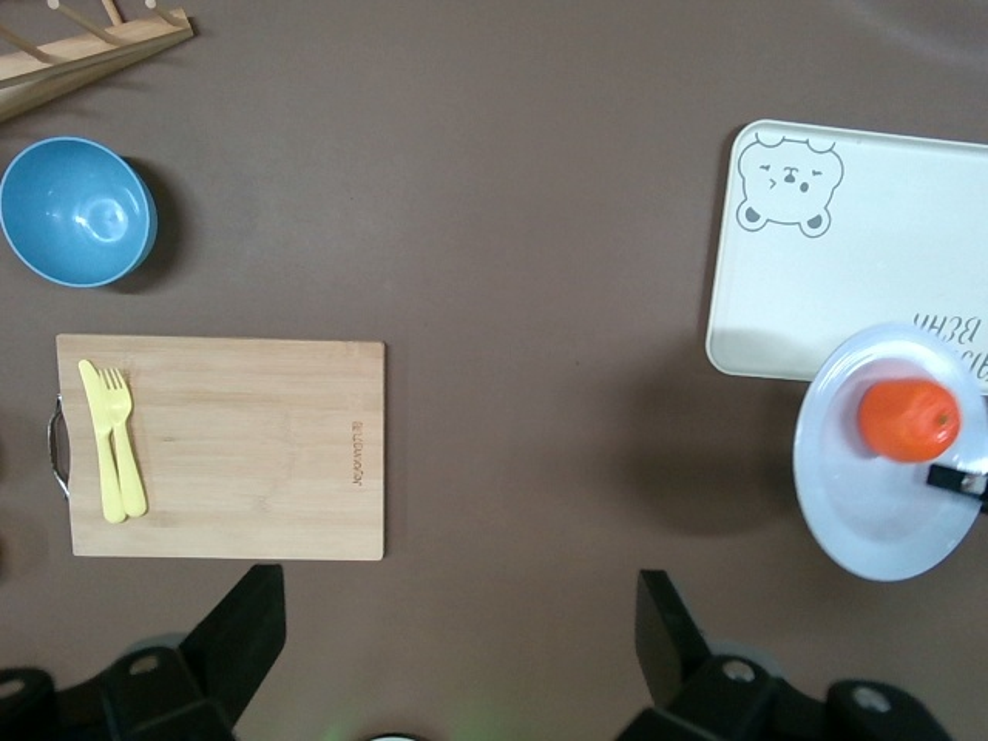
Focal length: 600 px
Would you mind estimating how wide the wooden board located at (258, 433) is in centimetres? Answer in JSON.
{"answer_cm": 32.4}
